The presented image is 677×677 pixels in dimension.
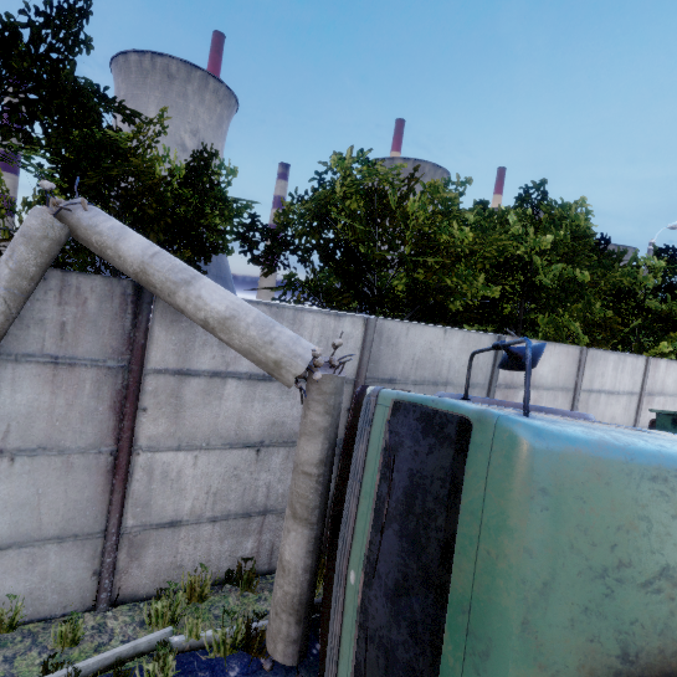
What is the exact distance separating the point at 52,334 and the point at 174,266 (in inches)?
57.6

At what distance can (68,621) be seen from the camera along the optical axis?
13.6ft

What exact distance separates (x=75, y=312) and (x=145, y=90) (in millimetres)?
84340

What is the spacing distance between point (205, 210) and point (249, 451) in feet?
26.1

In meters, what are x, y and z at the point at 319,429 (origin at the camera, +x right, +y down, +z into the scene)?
(-0.19, 0.87, 3.93)

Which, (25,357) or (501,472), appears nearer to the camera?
(501,472)

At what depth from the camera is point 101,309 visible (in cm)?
414

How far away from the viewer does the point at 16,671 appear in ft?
12.4

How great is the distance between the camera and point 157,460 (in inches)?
180

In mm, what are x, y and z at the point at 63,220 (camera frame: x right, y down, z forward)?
(-2717, -1172, 3767)

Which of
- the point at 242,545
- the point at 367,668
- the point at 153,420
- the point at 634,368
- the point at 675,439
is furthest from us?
the point at 634,368

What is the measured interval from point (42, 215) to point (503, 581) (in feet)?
14.8

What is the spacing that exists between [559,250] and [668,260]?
326 inches

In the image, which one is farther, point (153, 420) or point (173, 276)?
point (153, 420)

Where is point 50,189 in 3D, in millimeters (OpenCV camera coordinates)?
(-2758, -1430, 3620)

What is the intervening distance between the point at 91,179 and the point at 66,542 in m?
5.79

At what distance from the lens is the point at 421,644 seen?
3011 millimetres

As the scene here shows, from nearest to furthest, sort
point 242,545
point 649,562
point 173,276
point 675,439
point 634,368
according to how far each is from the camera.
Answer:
point 649,562
point 675,439
point 173,276
point 242,545
point 634,368

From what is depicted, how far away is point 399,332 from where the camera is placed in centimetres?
603

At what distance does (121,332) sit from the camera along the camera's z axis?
4.27m

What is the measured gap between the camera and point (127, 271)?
12.6 ft

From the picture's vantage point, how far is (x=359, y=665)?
9.72ft

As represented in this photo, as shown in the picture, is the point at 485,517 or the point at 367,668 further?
the point at 367,668
